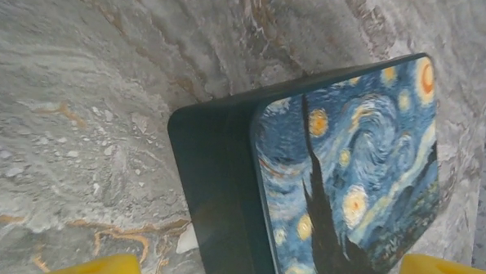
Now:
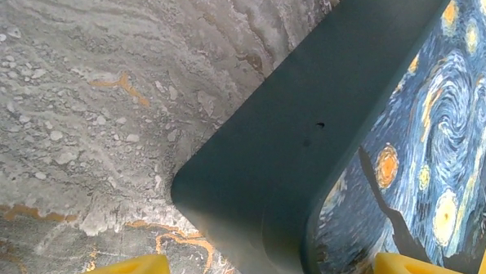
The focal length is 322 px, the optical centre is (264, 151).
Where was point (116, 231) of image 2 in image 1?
[59, 228]
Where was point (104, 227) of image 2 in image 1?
[49, 226]
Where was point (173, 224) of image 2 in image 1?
[111, 222]
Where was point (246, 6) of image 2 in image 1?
[177, 39]
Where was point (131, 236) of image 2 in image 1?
[73, 233]
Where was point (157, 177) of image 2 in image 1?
[95, 184]
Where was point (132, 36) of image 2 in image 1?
[70, 71]
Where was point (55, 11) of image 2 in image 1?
[1, 56]
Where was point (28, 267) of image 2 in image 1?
out of view
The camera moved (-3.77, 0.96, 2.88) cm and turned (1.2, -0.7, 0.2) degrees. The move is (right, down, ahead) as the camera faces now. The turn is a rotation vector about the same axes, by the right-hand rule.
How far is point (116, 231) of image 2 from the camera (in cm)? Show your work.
Same point in image 1: (59, 228)
Lens distortion: small
Corrected for the turn = (59, 228) rotated by (-1.2, 0.7, -0.2) degrees = (64, 235)
Parallax in x = 64 − 116 = -52 px
Pixels from centre = 64 − 264 = -200 px
Depth = (focal length × move right − pixels from centre × move ahead) / parallax = (322 × (-3.77) − (-200) × 2.88) / (-52) = (-1213.94 − (-576)) / (-52) = -637.94 / (-52) = 12.3 cm
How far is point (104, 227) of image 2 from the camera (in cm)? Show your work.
Same point in image 1: (49, 226)
Lens distortion: small
Corrected for the turn = (49, 226) rotated by (-1.2, 0.7, -0.2) degrees = (54, 233)
Parallax in x = 54 − 104 = -50 px
Pixels from centre = 54 − 264 = -210 px
Depth = (focal length × move right − pixels from centre × move ahead) / parallax = (322 × (-3.77) − (-210) × 2.88) / (-50) = (-1213.94 − (-604.8)) / (-50) = -609.14 / (-50) = 12.2 cm
